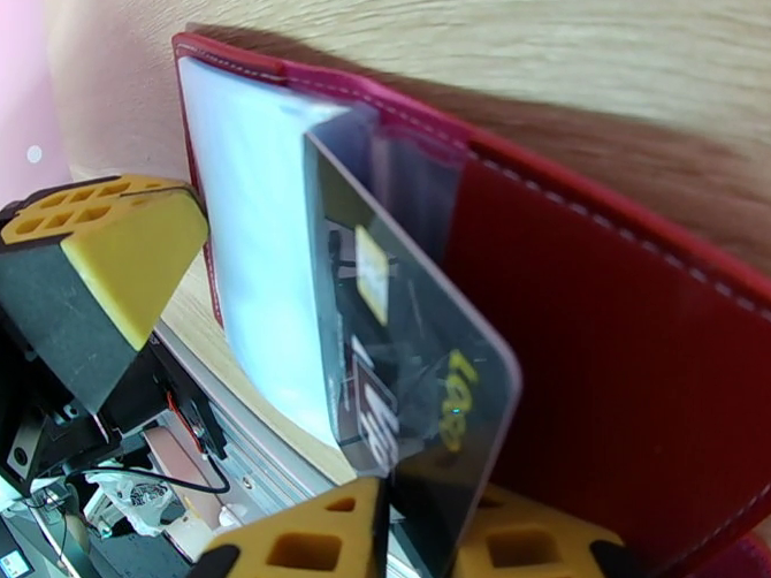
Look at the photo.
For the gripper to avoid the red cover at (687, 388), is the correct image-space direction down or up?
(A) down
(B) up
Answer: (A) down
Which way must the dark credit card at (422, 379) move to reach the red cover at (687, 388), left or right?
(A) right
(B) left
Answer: (A) right
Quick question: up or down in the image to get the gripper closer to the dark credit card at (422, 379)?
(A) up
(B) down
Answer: (A) up
